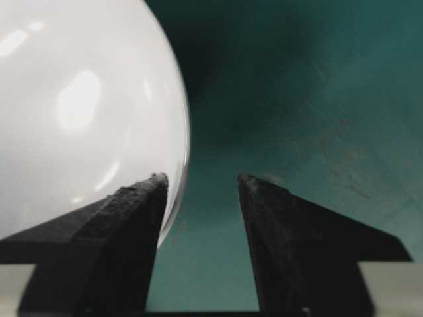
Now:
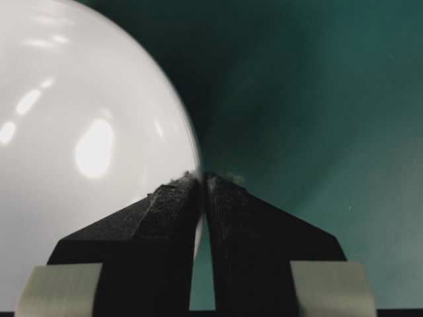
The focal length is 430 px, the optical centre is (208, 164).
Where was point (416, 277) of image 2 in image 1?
out of view
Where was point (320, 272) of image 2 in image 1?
on the gripper
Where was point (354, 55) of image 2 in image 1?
out of view
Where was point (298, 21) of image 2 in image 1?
out of view
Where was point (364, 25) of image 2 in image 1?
out of view
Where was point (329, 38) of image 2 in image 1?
out of view
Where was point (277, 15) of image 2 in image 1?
out of view
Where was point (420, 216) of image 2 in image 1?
out of view
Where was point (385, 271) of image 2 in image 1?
out of view
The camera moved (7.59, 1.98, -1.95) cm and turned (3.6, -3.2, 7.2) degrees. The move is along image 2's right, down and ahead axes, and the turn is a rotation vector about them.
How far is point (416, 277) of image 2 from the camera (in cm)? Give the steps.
Match in image 1: out of view, so can't triangulate
Depth ~ 21.8 cm
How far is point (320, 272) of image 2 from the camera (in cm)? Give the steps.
Match in image 1: it moves with the camera, so can't triangulate
Depth ~ 7.8 cm
